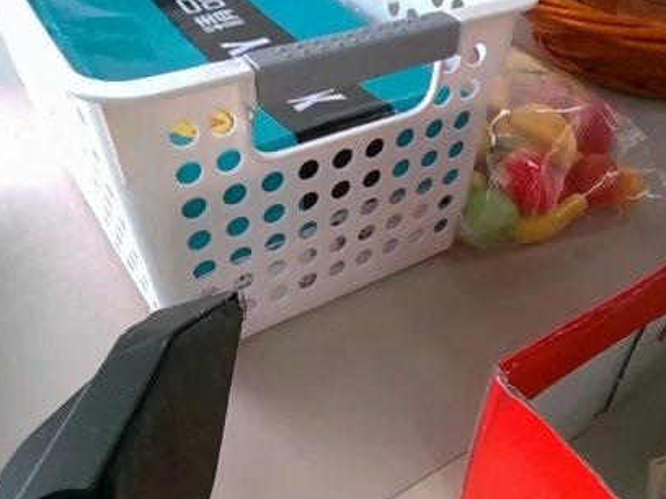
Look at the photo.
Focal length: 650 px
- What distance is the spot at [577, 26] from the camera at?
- 40.2 cm
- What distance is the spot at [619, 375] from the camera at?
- 22.1 cm
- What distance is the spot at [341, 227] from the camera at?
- 26.5 cm
